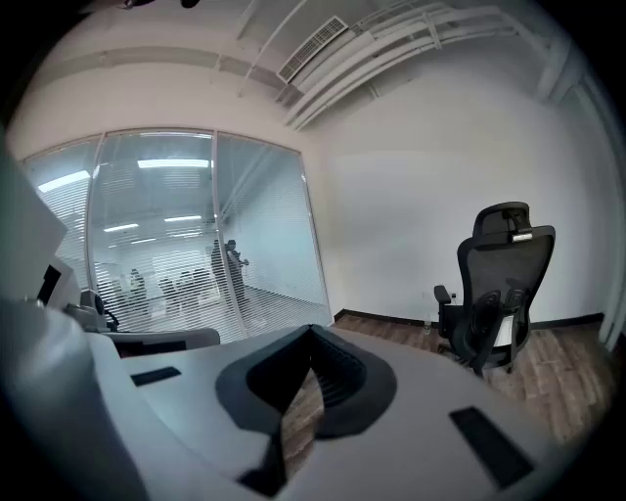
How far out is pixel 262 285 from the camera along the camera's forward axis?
128.2cm

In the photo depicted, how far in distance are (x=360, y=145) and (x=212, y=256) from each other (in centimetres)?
187.1

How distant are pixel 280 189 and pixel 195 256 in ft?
3.430

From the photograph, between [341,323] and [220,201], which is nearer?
[220,201]

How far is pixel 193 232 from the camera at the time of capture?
940 millimetres

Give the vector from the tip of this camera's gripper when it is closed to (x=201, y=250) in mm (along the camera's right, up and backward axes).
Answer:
(-848, 54, -874)

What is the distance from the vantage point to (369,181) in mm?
1464

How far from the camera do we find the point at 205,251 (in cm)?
99.9

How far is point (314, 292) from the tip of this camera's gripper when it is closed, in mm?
1620

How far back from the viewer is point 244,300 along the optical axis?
1.154m

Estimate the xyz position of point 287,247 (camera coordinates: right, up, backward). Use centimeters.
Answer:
(-26.8, 4.1, -149.3)

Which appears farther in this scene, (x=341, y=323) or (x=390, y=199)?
(x=341, y=323)

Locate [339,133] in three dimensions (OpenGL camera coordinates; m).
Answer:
(0.339, 1.495, -1.574)

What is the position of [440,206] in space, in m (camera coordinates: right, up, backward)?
(1.124, 0.390, -1.038)

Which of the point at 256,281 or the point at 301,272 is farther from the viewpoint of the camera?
the point at 301,272

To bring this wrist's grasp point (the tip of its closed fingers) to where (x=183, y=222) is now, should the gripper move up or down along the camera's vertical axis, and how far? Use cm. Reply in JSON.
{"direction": "up", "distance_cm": 26.8}

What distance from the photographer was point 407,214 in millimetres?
1261

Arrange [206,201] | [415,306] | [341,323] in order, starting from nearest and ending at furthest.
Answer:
[206,201]
[415,306]
[341,323]

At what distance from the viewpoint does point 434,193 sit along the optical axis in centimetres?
105.0

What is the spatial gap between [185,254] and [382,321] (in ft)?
6.776

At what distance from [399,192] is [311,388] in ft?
6.246

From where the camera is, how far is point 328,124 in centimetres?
165.9

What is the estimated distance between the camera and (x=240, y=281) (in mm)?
1155

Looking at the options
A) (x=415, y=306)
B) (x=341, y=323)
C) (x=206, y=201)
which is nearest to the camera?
(x=206, y=201)

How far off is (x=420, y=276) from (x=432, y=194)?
78.2cm

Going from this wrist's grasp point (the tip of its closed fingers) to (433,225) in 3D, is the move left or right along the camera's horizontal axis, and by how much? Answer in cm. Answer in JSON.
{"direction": "right", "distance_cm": 109.5}

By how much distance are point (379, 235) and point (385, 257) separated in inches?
9.89
